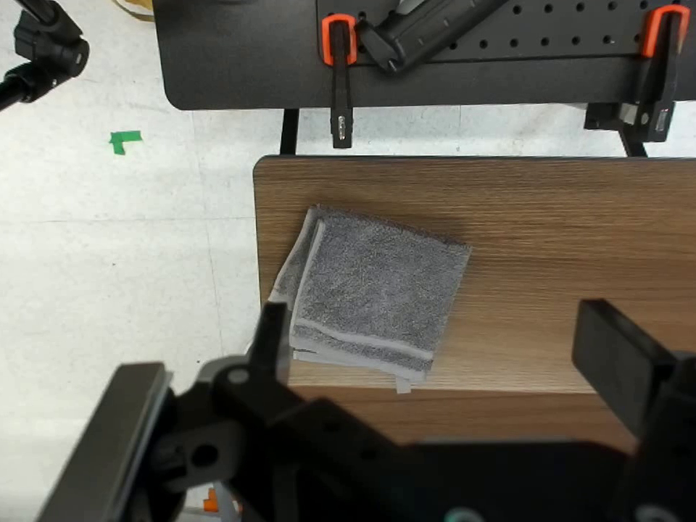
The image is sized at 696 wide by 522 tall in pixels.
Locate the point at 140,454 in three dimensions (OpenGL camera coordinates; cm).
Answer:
(-3.5, -3.3, -9.0)

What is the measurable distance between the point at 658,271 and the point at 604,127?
17.3 cm

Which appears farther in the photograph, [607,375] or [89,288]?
[89,288]

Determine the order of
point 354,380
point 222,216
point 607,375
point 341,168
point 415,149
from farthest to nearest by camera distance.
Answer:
point 222,216 > point 415,149 > point 354,380 > point 341,168 > point 607,375

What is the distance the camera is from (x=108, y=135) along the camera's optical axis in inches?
49.72

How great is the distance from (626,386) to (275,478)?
9.2 cm

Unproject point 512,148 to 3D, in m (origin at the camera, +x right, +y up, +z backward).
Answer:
(0.374, 0.256, -1.215)

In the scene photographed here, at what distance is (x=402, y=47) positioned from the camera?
43.4 centimetres

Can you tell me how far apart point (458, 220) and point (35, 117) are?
44.64 inches

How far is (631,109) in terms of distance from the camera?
475 millimetres

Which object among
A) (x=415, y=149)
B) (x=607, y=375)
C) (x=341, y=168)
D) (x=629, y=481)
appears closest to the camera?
(x=629, y=481)

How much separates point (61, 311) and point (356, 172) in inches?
48.31

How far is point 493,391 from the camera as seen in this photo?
64.3cm

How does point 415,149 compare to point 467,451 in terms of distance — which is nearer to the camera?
point 467,451

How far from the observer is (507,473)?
88 millimetres

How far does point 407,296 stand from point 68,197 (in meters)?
1.103

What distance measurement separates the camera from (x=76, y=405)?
1.580m

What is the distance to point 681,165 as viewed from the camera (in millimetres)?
531

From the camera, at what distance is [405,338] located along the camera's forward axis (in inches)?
22.32

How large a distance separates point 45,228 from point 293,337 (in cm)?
107.0

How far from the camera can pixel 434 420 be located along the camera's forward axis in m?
0.662

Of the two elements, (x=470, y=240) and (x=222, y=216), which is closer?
(x=470, y=240)

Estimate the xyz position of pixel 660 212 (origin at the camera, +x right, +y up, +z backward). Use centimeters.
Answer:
(32.1, 5.0, -54.9)
